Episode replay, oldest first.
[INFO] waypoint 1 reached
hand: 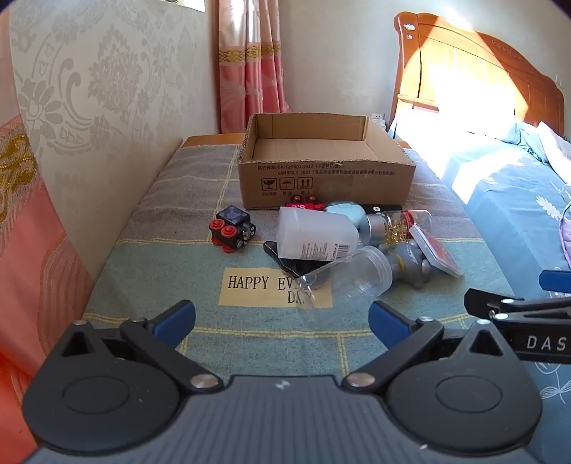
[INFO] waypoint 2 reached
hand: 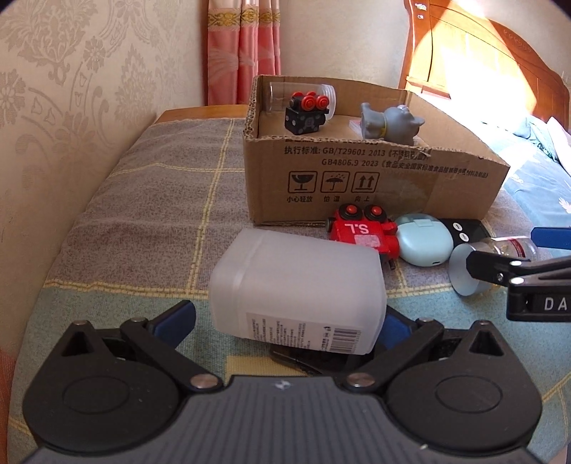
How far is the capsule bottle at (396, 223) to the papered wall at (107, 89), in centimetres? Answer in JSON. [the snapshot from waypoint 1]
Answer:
{"answer_cm": 42.9}
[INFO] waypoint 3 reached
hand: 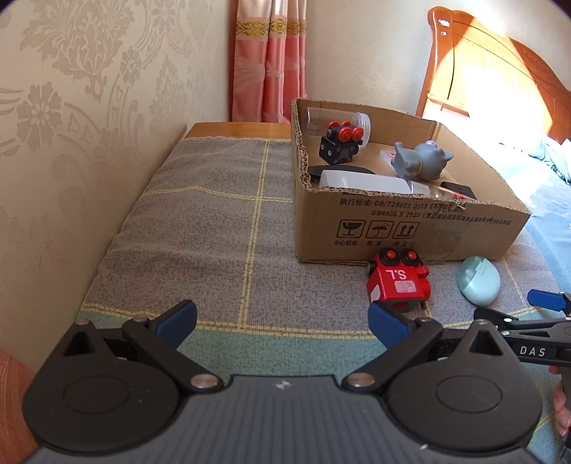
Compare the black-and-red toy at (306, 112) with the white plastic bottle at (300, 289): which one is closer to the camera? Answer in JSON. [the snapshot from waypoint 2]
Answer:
{"answer": "white plastic bottle"}
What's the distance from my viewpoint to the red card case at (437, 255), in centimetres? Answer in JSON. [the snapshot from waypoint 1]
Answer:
{"answer_cm": 25.0}
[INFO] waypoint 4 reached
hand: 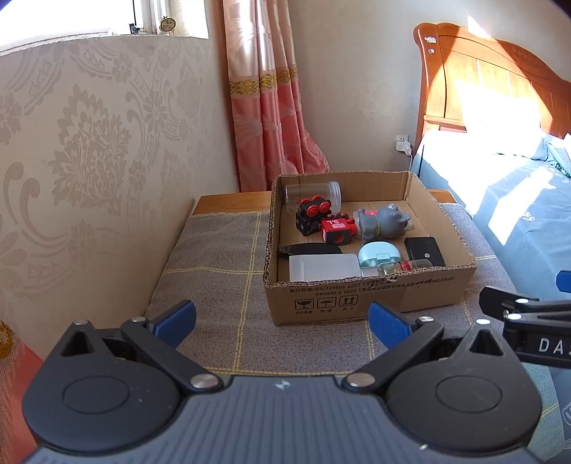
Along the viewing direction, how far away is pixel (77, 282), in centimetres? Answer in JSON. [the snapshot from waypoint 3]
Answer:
{"answer_cm": 17.6}
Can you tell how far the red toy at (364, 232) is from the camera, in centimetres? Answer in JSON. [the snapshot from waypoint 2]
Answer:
{"answer_cm": 17.9}
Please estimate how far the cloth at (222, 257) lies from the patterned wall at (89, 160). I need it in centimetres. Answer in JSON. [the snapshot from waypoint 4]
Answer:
{"answer_cm": 24.0}
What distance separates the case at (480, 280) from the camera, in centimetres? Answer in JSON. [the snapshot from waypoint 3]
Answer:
{"answer_cm": 20.0}
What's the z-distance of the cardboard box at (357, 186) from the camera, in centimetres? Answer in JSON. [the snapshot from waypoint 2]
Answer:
{"answer_cm": 19.2}
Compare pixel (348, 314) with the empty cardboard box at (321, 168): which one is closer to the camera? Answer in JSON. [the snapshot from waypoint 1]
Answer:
{"answer": "pixel (348, 314)"}
